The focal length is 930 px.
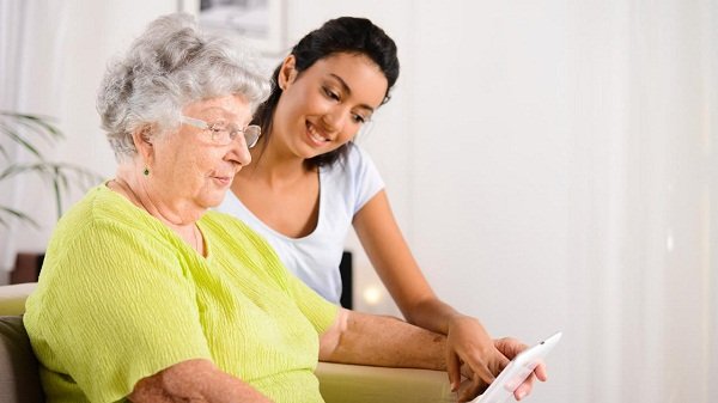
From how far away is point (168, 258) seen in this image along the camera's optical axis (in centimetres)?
131

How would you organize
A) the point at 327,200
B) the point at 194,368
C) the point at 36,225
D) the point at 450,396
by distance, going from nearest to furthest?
the point at 194,368, the point at 450,396, the point at 327,200, the point at 36,225

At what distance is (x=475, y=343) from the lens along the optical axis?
1805mm

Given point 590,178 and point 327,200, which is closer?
point 327,200

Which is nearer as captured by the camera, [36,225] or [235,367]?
[235,367]

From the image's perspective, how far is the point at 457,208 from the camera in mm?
3854

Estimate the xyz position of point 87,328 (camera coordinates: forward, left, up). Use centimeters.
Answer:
(120, 35, -16)

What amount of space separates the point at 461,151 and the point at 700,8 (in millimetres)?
1085

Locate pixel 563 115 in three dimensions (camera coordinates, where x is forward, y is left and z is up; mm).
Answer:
(3588, -787, 332)

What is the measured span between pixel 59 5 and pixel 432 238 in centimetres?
175

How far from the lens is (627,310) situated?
3.34 m

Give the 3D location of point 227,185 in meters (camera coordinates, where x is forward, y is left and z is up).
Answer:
(1.45, 0.20, 0.02)

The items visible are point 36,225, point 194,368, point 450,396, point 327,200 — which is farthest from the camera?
point 36,225

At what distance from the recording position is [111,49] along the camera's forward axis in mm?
3688

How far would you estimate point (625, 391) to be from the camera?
3338 mm

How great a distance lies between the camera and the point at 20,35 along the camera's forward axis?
352 centimetres

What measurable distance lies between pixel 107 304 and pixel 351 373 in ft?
2.42

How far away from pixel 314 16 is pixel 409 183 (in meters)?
0.83

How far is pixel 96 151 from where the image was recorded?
369cm

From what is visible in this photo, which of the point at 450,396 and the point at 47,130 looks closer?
the point at 450,396

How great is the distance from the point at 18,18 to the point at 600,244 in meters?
2.33

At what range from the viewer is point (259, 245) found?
169 cm

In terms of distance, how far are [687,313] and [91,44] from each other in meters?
2.45
